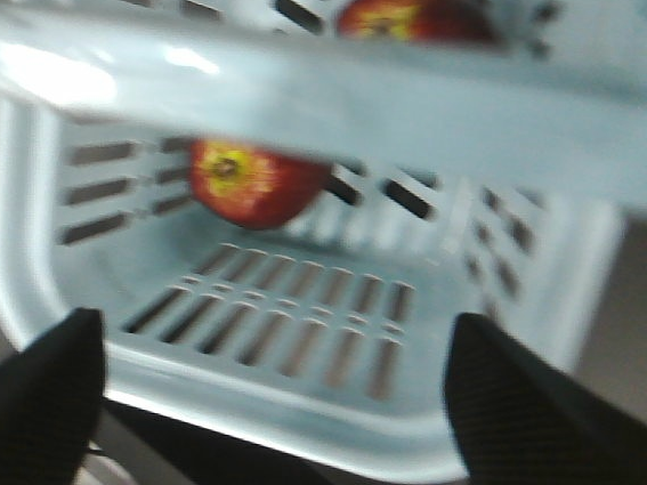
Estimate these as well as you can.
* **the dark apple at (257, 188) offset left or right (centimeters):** left by 1.2
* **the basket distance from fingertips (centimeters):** 12.2
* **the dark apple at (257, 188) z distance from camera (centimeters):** 25.3
